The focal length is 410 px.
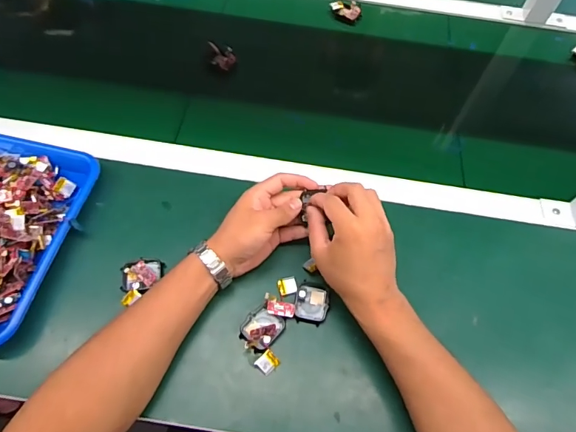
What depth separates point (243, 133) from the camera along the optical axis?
24.31 inches

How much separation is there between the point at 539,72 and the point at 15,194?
885 millimetres

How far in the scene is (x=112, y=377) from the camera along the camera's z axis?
0.36 m

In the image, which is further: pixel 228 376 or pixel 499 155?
pixel 499 155

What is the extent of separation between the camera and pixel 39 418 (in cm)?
34.3

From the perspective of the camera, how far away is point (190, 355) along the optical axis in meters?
0.44

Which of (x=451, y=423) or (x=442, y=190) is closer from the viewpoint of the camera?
(x=451, y=423)

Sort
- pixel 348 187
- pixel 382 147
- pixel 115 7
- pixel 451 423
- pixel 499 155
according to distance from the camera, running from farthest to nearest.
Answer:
pixel 115 7 > pixel 499 155 > pixel 382 147 > pixel 348 187 > pixel 451 423

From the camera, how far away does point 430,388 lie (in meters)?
0.37

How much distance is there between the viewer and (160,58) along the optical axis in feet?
4.40

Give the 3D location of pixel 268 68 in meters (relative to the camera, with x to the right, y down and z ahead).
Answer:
(-0.065, -0.482, 1.348)

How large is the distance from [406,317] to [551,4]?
2.129 feet

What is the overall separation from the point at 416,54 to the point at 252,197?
88.7 cm

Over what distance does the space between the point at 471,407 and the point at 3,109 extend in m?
1.98

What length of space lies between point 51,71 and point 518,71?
1617 millimetres

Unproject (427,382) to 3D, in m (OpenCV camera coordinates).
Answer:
(0.127, 0.151, 0.374)

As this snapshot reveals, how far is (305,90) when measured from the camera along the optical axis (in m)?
1.33

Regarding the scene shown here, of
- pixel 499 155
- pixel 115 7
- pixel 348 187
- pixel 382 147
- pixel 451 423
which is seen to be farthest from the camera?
pixel 115 7

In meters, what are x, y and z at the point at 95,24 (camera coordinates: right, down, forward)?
(-0.560, -0.557, 1.202)

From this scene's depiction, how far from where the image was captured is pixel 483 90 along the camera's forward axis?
0.89 meters

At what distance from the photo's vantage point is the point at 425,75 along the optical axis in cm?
114.9

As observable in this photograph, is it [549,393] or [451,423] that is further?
[549,393]

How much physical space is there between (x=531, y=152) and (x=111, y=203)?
64.8cm
